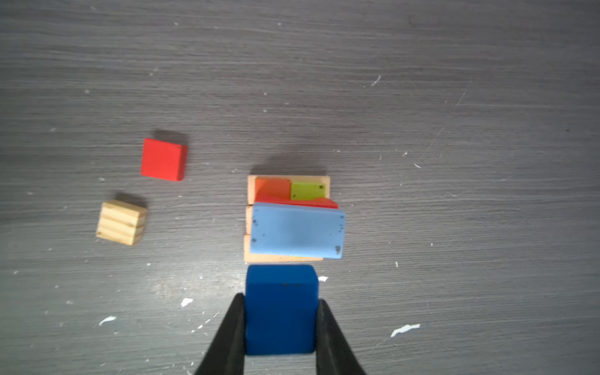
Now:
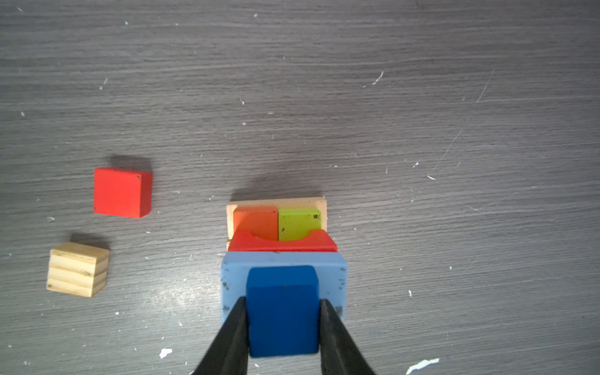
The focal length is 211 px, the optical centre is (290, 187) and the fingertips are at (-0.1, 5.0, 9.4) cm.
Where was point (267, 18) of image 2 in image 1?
[288, 27]
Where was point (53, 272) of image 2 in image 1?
[103, 222]
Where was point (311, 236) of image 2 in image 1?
[317, 200]
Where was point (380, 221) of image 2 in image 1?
[373, 200]
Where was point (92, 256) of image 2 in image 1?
[136, 210]
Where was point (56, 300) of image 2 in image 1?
[99, 249]
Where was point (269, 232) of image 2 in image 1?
[283, 195]
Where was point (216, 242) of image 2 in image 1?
[236, 208]
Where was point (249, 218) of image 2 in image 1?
[268, 184]
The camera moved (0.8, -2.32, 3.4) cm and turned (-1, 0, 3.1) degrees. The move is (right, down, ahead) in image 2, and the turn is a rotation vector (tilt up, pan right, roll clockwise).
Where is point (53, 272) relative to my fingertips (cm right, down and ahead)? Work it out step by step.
Same point in image 1: (103, 222)
Lens distortion: small
Corrected for the turn = (103, 222) rotated by (1, 0, -3.1) degrees = (106, 228)
Parallax in x = 106 − 53 = 53 px
Pixels from centre = 106 − 290 = -184 px
Depth = (focal length × move right − pixels from centre × move ahead) / parallax = (211 × 0.8 − (-184) × 3.4) / 53 = (168.8 − (-625.6)) / 53 = 794.4 / 53 = 15.0 cm
Right of the camera ≈ -17.0 cm
Down from the camera ≈ 5.7 cm
Offset = (right, down, depth) − fingertips = (-17.0, 5.7, 15.0) − (-0.1, 5.0, 9.4) = (-16.9, 0.7, 5.6) cm
Between the fingers? no
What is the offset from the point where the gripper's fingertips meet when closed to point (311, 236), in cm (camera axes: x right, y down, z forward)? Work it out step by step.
Same point in image 1: (317, 200)
Lens distortion: small
Corrected for the turn = (317, 200) rotated by (1, 0, -3.1) degrees = (318, 195)
Parallax in y = 195 − 236 = -41 px
Pixels from centre = 195 − 187 = 8 px
Depth = (focal length × move down − pixels from centre × move ahead) / parallax = (211 × (-2.32) − 8 × 3.4) / (-41) = (-489.52 − 27.2) / (-41) = -516.72 / (-41) = 12.6 cm
Right of the camera = (x − centre x) × depth / focal length = (311 − 290) × 12.6 / 211 = 1.3 cm
Down from the camera = (y − centre y) × depth / focal length = (236 − 187) × 12.6 / 211 = 2.9 cm
Offset = (right, down, depth) − fingertips = (1.3, 2.9, 12.6) − (-0.1, 5.0, 9.4) = (1.4, -2.1, 3.2) cm
Between the fingers? no
